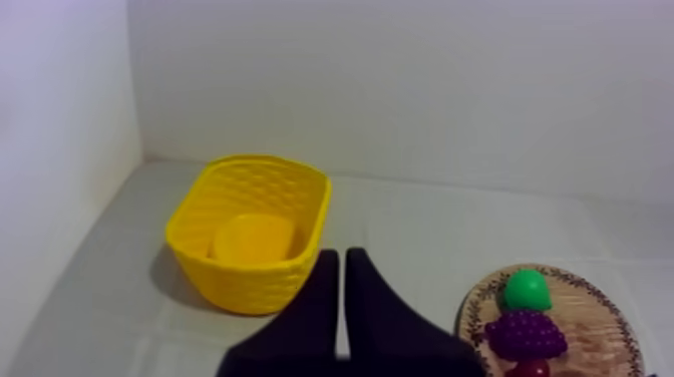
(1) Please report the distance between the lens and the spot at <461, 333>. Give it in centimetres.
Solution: around 48.3 cm
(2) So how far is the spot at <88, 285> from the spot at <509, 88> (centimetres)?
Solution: around 78.5 cm
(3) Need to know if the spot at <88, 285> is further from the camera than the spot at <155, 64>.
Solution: no
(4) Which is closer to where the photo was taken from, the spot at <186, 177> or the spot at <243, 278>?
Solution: the spot at <243, 278>
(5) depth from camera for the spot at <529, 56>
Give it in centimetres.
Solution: around 61.9 cm
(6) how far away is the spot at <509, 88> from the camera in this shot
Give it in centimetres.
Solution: around 65.6 cm
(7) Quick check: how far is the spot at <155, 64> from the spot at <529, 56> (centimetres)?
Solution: around 69.7 cm
